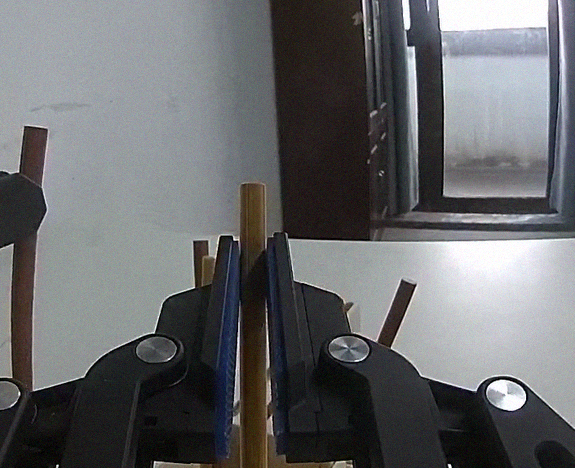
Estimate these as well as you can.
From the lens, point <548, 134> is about 2.9 m away.
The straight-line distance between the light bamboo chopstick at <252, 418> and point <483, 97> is 3.3 m.
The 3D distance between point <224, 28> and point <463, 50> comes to 1.9 m.
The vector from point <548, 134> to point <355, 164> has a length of 1.6 m.
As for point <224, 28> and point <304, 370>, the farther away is point <224, 28>.
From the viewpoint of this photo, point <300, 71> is 2.2 m away.
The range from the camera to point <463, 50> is 3.0 m.
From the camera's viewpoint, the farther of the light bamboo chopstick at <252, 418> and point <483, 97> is point <483, 97>.
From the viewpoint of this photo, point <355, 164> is 2.3 m away.
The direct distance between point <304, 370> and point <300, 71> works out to 2.3 m.
